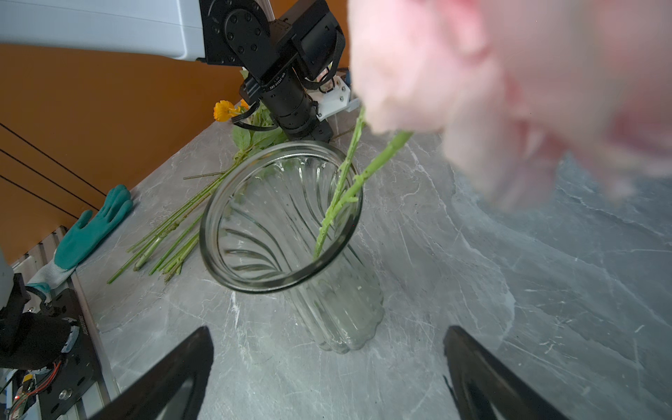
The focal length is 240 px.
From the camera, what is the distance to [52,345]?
0.341 meters

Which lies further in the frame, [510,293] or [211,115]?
[211,115]

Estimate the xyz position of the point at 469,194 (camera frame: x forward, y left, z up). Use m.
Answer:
(0.359, -0.215, 0.015)

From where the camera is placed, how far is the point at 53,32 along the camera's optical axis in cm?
18.0

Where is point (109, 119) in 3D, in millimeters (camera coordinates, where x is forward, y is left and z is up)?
(548, 510, 186)

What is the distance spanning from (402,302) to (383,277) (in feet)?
0.123

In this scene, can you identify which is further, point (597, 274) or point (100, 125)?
point (100, 125)

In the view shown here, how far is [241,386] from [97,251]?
1.400ft

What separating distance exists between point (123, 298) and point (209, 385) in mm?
231

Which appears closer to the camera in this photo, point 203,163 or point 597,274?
point 597,274

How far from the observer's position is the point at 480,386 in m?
0.075

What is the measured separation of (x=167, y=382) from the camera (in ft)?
0.230

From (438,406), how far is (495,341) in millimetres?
88

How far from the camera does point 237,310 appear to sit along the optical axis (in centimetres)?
33.8

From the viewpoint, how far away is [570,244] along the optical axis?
0.290m

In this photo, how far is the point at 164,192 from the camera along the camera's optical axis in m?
0.534

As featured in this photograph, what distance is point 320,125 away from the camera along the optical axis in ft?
1.239

